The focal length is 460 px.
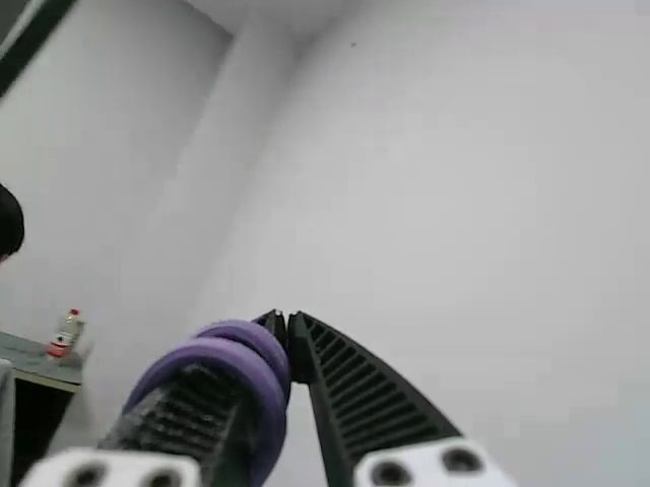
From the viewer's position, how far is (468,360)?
69.6 cm

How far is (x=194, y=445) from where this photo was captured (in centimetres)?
8.1

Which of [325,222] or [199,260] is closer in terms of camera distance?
[325,222]

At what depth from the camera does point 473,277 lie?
76.3cm

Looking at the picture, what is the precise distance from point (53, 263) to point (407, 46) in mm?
1591

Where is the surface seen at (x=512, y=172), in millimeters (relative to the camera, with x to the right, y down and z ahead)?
(338, -116, 803)

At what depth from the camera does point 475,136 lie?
93.1cm

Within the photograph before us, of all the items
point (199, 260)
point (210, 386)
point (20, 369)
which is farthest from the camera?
point (199, 260)

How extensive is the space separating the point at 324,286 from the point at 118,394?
1083 mm

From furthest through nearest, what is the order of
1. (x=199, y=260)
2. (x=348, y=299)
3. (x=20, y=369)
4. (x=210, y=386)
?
(x=199, y=260) → (x=20, y=369) → (x=348, y=299) → (x=210, y=386)

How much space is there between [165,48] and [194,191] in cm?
72.5

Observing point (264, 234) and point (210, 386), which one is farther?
point (264, 234)

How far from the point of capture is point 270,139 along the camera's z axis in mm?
1995

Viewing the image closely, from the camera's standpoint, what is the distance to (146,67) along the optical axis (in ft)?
6.916

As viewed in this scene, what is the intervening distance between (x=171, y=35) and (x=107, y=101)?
1.513ft

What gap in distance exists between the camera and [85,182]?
1952 millimetres

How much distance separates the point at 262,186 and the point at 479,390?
51.92 inches

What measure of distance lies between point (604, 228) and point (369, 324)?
46.0cm

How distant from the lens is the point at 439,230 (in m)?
0.886

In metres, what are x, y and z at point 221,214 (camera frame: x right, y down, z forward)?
(-0.423, -0.109, 2.013)

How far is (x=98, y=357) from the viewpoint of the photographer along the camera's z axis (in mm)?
1745

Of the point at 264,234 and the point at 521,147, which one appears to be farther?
the point at 264,234

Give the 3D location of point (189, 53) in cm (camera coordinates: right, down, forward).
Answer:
(-61.8, -89.4, 221.2)
